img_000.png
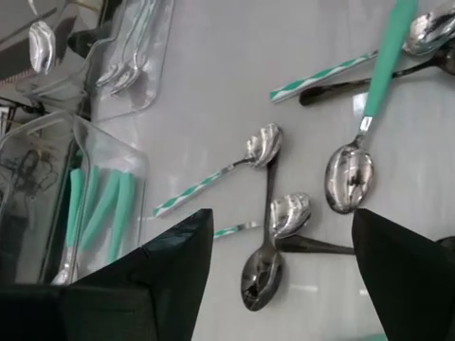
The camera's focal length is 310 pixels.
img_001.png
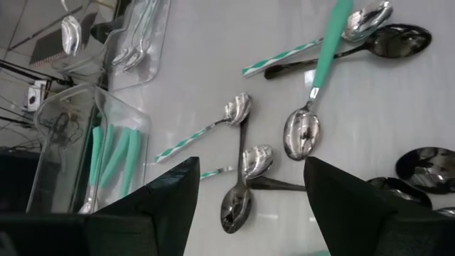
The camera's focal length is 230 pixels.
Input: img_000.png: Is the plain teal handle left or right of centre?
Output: right
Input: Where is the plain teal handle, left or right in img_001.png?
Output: right
